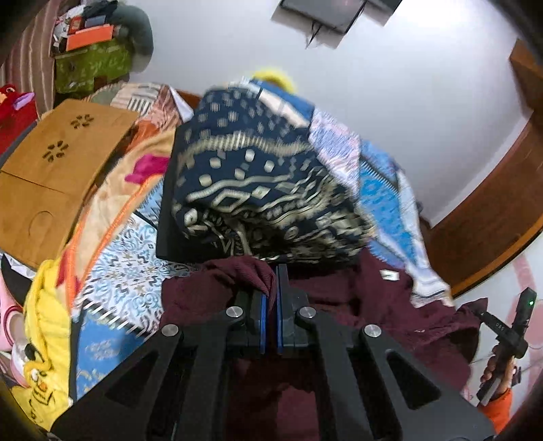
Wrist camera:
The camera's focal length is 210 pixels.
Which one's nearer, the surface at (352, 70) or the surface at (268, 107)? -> surface at (268, 107)
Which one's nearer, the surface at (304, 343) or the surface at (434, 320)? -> surface at (304, 343)
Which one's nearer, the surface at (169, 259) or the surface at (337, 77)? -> surface at (169, 259)
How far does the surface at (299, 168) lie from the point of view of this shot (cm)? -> 23.4
